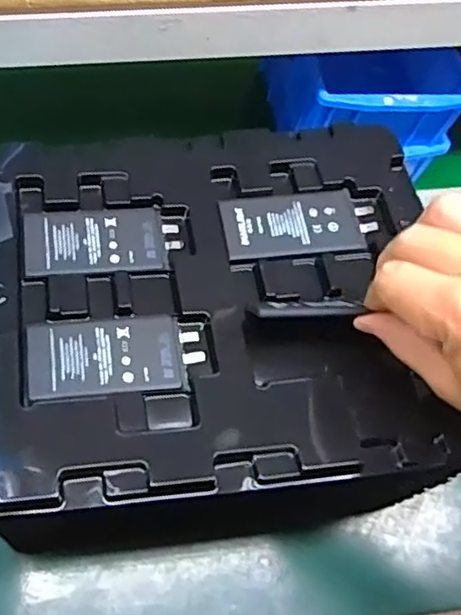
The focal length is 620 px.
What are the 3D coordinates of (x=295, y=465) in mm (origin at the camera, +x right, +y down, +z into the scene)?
(30, 76, 324)

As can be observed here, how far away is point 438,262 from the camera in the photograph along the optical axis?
281 mm

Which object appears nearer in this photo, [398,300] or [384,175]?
[398,300]

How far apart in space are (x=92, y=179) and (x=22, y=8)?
11.0cm

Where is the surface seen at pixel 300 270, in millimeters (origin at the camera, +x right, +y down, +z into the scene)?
(40, -23, 380)

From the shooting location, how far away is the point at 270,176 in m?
0.403

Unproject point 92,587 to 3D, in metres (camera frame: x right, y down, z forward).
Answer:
(-0.092, 0.181, 0.416)

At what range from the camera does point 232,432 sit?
33.3cm

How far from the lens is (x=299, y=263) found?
382 mm

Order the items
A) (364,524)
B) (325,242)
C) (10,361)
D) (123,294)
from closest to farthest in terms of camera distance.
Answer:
(10,361) < (123,294) < (325,242) < (364,524)

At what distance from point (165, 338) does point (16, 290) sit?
0.284 ft

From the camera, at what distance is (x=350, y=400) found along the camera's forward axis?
380 millimetres

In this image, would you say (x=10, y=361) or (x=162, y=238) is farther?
(x=162, y=238)

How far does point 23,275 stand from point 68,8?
0.541 ft

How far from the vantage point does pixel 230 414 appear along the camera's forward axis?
339 mm

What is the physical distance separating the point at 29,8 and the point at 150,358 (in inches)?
8.70

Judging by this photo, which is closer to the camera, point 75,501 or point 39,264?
point 75,501

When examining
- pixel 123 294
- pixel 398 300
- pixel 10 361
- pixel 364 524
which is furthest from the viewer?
pixel 364 524

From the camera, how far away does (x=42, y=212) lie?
365 mm

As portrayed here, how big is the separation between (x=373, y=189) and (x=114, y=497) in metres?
0.242

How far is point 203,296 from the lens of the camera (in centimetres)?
35.7

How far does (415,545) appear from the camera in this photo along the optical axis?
470 mm

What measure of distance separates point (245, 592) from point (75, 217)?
0.878 feet
